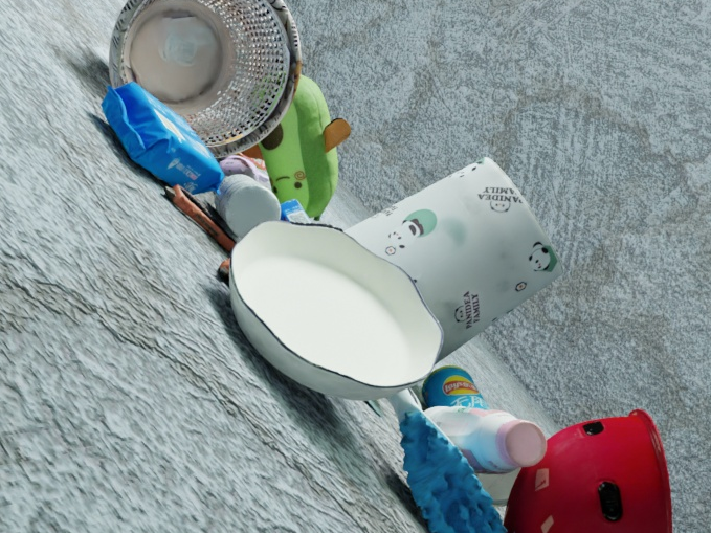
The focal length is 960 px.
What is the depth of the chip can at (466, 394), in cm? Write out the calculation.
Opposite edges: (433, 370), (513, 484)
True span across the view ≈ 17.1 cm
Span in the image = sqrt((513 - 433)^2 + (484 - 370)^2) = 139 px
Depth = focal length * true span / span in the image = 960 * 17.1 / 139 = 118.1 cm
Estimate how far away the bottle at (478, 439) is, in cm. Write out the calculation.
Opposite edges: (429, 418), (541, 429)
True span across the view ≈ 10.9 cm
Span in the image = sqrt((541 - 429)^2 + (429 - 418)^2) = 113 px
Depth = focal length * true span / span in the image = 960 * 10.9 / 113 = 92.6 cm
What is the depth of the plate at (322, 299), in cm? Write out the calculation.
Opposite edges: (232, 251), (425, 377)
True span across the view ≈ 20.7 cm
Span in the image = sqrt((425 - 232)^2 + (377 - 251)^2) = 230 px
Depth = focal length * true span / span in the image = 960 * 20.7 / 230 = 86.4 cm
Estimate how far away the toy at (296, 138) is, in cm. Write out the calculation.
Opposite edges: (341, 117), (280, 201)
True span across the view ≈ 13.3 cm
Span in the image = sqrt((341 - 280)^2 + (201 - 117)^2) = 104 px
Depth = focal length * true span / span in the image = 960 * 13.3 / 104 = 122.8 cm
